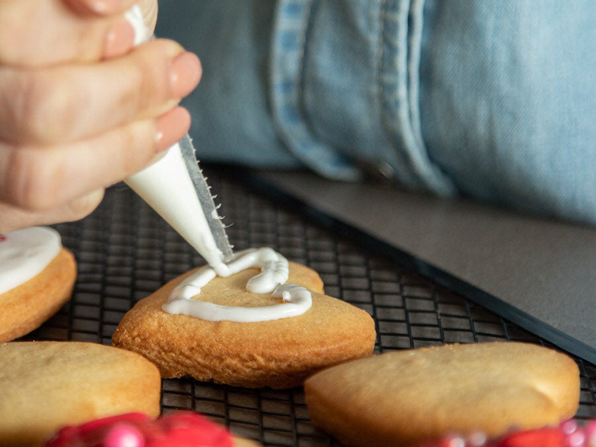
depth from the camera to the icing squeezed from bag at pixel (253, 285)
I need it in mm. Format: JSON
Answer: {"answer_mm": 391}
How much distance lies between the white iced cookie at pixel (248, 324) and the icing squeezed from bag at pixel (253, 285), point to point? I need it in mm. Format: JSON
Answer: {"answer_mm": 21}
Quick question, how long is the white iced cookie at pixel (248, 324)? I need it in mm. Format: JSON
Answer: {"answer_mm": 68}
